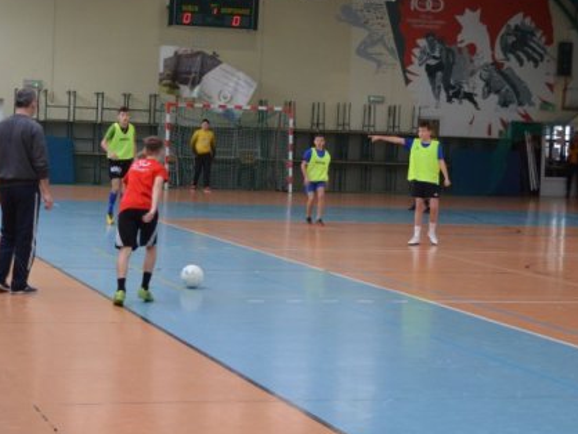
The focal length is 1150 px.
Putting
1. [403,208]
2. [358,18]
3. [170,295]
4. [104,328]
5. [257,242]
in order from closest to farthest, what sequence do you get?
[104,328], [170,295], [257,242], [403,208], [358,18]

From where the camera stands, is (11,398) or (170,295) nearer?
(11,398)

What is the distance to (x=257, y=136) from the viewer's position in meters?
39.8

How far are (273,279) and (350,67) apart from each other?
2803 centimetres

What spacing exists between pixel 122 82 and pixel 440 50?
11667mm

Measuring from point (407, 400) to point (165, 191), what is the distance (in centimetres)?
2699

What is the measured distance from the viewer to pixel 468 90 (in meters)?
42.4

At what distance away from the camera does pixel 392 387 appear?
8.00 m

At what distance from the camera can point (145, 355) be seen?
875cm

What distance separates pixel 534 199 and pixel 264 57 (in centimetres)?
1066

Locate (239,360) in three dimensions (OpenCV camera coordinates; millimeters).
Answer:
(-374, 1089, 8777)

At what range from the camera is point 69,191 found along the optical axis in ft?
110

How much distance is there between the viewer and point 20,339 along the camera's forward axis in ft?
30.3

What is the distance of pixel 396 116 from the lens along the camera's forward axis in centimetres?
4157

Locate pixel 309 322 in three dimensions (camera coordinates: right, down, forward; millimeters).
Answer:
(187, 987, 10767)

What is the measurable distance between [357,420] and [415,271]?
8676 mm

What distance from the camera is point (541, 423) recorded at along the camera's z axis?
7103mm

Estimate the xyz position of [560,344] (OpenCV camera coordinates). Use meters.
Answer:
(2.37, 1.11, 10.08)

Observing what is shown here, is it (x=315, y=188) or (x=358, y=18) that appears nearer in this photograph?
(x=315, y=188)

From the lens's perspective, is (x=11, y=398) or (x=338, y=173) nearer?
(x=11, y=398)

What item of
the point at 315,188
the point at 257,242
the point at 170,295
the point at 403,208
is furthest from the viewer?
the point at 403,208

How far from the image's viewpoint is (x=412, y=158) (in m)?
20.2

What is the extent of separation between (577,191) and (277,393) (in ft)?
123
